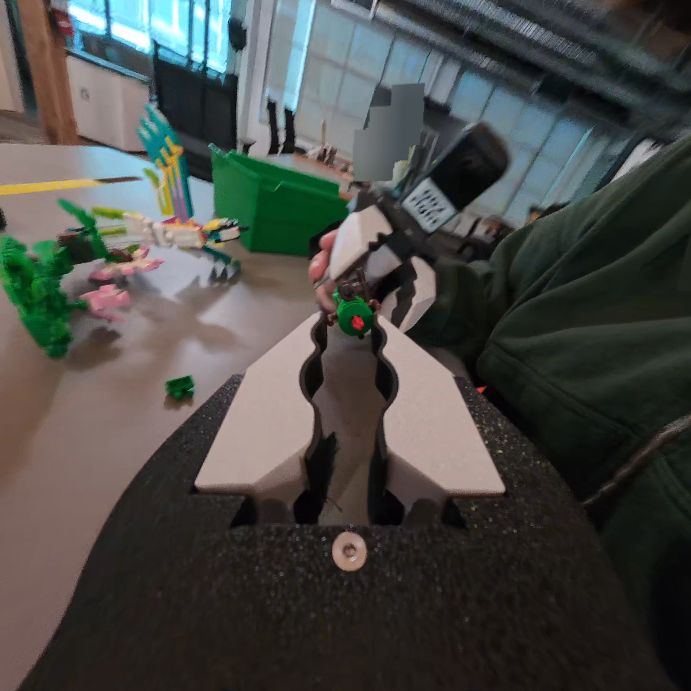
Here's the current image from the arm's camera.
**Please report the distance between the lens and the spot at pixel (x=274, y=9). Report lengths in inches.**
191.9 inches

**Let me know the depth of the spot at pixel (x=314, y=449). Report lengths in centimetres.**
7.2 centimetres

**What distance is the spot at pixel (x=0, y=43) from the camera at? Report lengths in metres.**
3.160 metres

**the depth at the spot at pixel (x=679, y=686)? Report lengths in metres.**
0.145 metres

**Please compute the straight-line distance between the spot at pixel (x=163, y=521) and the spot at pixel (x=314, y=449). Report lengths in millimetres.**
33 millimetres

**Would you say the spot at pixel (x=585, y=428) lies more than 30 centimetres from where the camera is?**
no

